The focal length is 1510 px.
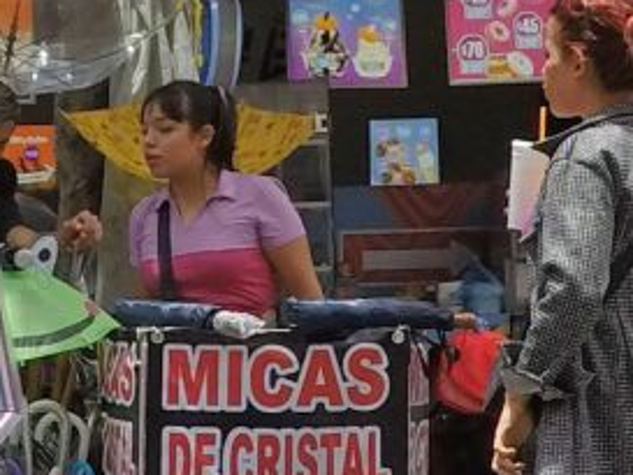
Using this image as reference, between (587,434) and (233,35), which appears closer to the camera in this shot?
(587,434)

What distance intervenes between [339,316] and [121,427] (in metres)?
0.58

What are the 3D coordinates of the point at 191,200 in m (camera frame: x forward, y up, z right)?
(4.06, 0.10, -0.34)

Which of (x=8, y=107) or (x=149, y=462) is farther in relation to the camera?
(x=8, y=107)

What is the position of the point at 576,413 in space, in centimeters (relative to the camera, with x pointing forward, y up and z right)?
(336, -39, 57)

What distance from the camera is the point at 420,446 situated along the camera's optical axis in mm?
3552

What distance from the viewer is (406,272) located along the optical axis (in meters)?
9.26

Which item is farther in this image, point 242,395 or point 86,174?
point 86,174

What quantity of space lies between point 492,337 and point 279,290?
804 millimetres

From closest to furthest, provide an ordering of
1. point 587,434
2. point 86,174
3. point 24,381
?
point 587,434, point 24,381, point 86,174

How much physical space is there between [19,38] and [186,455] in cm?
206

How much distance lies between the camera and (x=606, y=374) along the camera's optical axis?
336cm

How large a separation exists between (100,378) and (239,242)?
0.51 m

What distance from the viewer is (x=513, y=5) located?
779 centimetres

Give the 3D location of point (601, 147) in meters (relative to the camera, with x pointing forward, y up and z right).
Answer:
(3.39, 0.19, 0.62)

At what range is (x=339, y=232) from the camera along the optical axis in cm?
921

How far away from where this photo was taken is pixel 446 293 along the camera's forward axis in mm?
8768

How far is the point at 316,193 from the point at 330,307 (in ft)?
14.7

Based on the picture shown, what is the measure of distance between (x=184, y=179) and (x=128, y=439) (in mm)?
865

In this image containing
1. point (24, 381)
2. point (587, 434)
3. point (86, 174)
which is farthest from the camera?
point (86, 174)

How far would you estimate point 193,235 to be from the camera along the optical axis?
4.00m

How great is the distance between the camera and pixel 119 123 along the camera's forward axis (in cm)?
453

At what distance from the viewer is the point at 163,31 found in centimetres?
498
